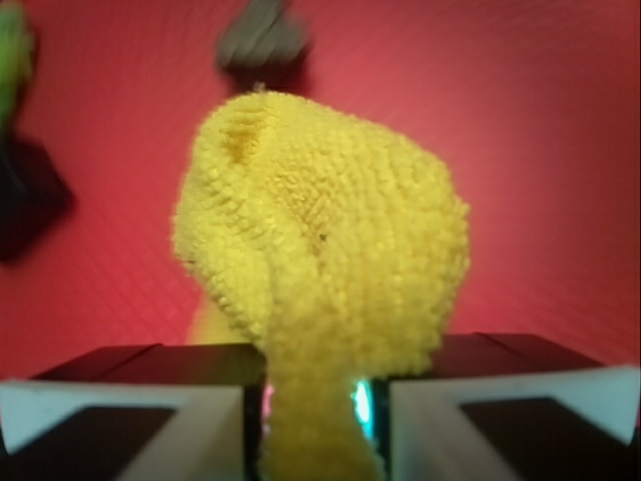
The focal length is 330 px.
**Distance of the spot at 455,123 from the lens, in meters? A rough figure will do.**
0.13 meters

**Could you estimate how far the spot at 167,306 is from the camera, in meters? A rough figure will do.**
0.13 meters

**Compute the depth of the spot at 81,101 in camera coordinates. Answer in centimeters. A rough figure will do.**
16 centimeters

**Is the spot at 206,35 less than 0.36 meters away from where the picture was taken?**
yes

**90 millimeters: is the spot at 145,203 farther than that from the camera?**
yes

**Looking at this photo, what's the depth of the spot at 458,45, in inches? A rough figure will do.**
5 inches

